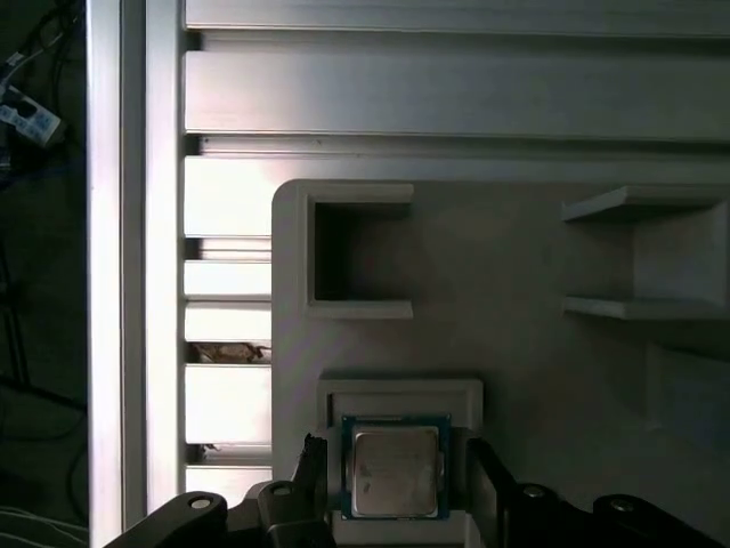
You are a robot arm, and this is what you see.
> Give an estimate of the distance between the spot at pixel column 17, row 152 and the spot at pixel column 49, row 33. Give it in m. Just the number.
0.273
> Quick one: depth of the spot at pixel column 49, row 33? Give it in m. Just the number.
0.987
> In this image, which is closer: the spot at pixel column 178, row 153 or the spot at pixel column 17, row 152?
spot at pixel column 178, row 153
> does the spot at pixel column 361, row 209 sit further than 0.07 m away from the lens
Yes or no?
yes
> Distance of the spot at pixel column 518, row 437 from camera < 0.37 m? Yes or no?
yes
